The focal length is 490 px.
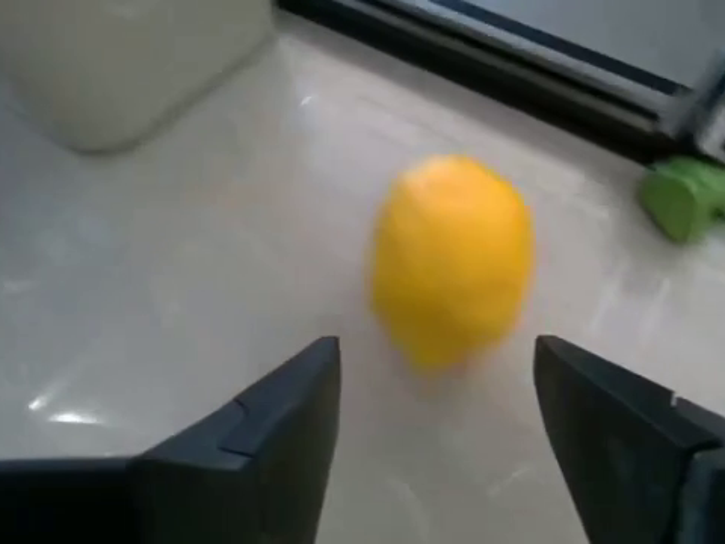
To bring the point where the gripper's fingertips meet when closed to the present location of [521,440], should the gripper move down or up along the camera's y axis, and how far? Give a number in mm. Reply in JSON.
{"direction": "down", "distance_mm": 36}

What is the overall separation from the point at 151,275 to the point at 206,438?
0.148 meters

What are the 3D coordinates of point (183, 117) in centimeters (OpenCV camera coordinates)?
(-8.4, -7.3, 23.7)

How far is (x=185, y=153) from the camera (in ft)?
0.747

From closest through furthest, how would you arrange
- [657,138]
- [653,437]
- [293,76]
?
[653,437]
[657,138]
[293,76]

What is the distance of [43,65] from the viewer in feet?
0.581

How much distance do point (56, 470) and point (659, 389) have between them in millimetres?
79

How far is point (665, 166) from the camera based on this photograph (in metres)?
0.185

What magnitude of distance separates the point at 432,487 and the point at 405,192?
92 mm

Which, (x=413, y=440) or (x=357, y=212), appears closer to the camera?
(x=413, y=440)

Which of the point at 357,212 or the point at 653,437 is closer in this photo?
the point at 653,437

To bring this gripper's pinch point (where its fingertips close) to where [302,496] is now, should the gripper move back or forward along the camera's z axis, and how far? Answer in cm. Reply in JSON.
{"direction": "back", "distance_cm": 3.1}

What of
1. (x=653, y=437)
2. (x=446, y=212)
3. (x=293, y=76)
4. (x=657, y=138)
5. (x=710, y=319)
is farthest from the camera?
(x=293, y=76)

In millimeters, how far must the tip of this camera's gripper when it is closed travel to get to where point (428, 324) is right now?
35

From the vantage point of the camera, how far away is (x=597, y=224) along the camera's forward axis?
196 millimetres

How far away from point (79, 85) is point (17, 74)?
0.060 ft

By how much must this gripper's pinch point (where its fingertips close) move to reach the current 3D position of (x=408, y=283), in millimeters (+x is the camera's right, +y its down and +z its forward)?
(-6, -15, 35)

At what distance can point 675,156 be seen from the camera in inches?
7.58

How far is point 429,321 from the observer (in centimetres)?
14.2

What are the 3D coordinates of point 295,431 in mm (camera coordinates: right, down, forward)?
(-10, 23, 72)

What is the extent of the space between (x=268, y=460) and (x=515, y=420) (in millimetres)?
119

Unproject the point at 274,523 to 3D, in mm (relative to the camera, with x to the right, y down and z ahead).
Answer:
(-11, 33, 64)

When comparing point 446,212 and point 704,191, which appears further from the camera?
point 704,191

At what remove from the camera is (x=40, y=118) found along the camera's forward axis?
204mm

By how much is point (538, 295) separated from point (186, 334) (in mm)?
131

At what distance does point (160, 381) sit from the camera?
174 millimetres

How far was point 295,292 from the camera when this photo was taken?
0.188 meters
